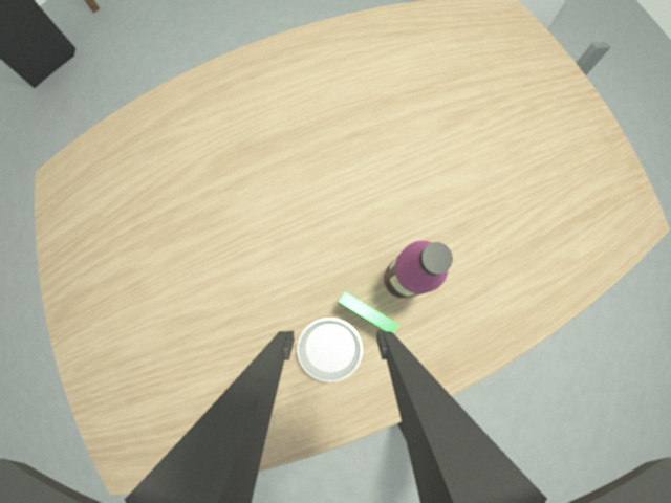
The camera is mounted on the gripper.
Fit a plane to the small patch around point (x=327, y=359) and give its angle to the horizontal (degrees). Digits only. 0
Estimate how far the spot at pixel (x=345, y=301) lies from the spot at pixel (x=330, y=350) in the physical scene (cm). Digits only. 9.2
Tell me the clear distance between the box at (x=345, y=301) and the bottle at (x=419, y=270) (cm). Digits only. 3.5
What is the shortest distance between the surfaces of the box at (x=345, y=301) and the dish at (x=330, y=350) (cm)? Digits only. 1.8
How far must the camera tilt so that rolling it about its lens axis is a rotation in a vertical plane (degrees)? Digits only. 79
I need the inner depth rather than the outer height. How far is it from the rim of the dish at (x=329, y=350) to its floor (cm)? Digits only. 2.4
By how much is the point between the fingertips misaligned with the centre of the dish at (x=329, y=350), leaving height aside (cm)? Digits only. 4.2
